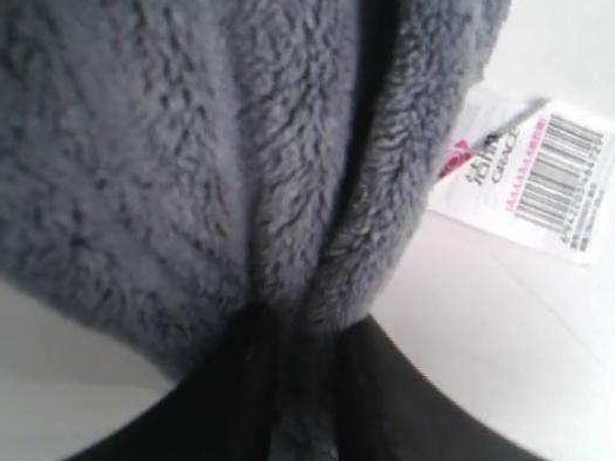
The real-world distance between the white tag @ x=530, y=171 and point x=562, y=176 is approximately 6mm.
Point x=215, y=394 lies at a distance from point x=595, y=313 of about 85mm.
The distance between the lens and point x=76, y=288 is 103mm.
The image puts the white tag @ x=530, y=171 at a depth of 121mm.
